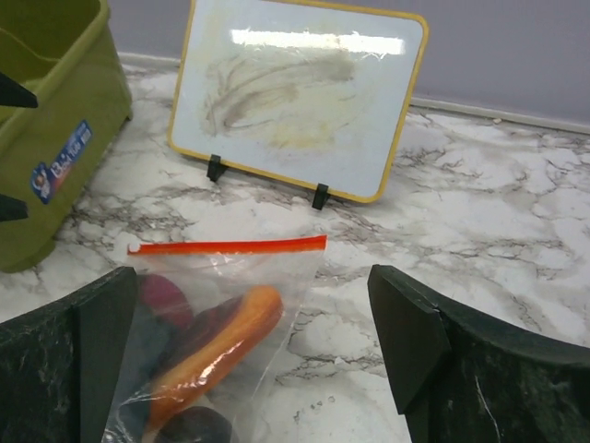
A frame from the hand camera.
### Say which is more distant from the camera: the spot at pixel column 489, row 60 or the orange hot dog at column 220, row 346.
the spot at pixel column 489, row 60

### Say which is more distant from the camera: the spot at pixel column 30, row 413 or the spot at pixel column 396, row 184.
the spot at pixel column 396, row 184

### Say which is more distant from the camera: the spot at pixel column 426, row 79 or the spot at pixel column 428, row 342.
the spot at pixel column 426, row 79

### How far is the spot at pixel column 206, row 103 from where the picture was taken? Roughly is fine.
52 cm

### Give the depth of the spot at pixel column 336, row 88 relative to the camera. Roughly is fine.
47 cm

### how far the orange hot dog at column 220, row 346 from the spot at pixel column 396, row 184
Roughly is fine.
32 cm

